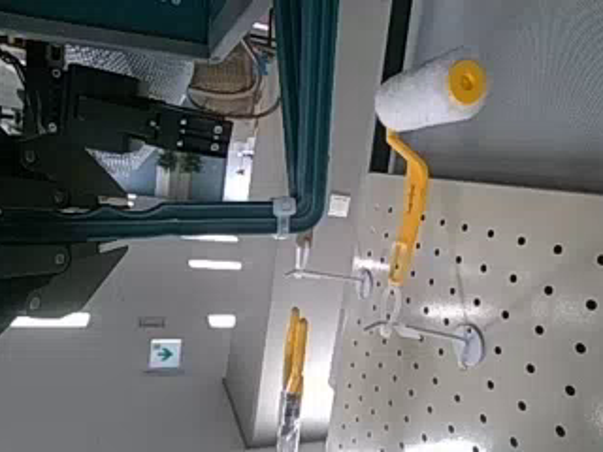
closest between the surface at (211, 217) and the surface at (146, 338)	The surface at (211, 217).
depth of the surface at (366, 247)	507 mm.
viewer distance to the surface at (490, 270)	330 mm.
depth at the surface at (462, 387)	348 mm.
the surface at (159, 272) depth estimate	3321 mm.
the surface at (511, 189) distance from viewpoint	321 mm.
